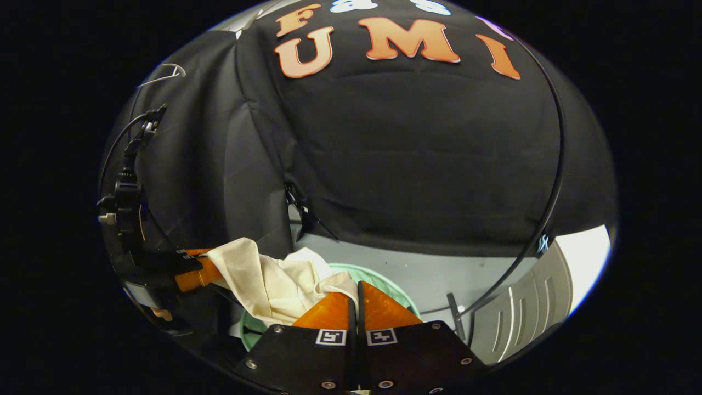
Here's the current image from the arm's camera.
(1) which is nearer, the spot at (387, 214) or the spot at (457, 140)
Format: JSON
Solution: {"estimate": "spot at (457, 140)"}
(2) The spot at (346, 249) or the spot at (437, 280), which one's closer? Format: JSON
Solution: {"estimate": "spot at (437, 280)"}
(3) More than 0.28 m between the camera and the spot at (325, 105)? Format: JSON
Solution: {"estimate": true}
(4) how far the spot at (387, 214) from the spot at (457, 140)
(in meters) No need to be exact. Format: JSON
Solution: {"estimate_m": 0.57}
(5) How much distance separates the camera from the spot at (472, 265) in meters? No need to be exact. Format: JSON
Solution: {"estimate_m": 0.82}
